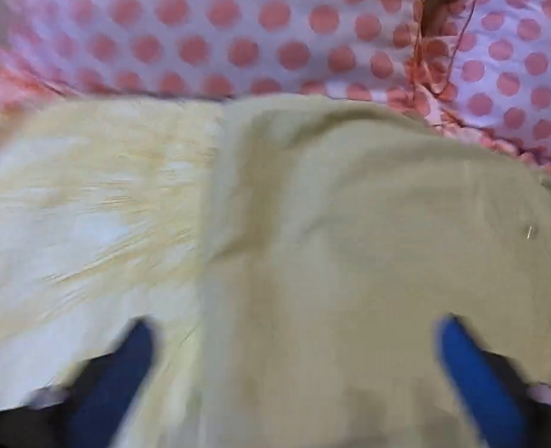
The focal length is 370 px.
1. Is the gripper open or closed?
The gripper is open.
2. Estimate the camera's range to the yellow patterned bedspread at pixel (61,221). I need it in centimetres.
20.0 centimeters
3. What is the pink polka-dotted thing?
It looks like a pillow with a ruffled edge.
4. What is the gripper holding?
The gripper isn't holding anything.
5. Is the point at (25,294) less than 7 centimeters from the camera?
No
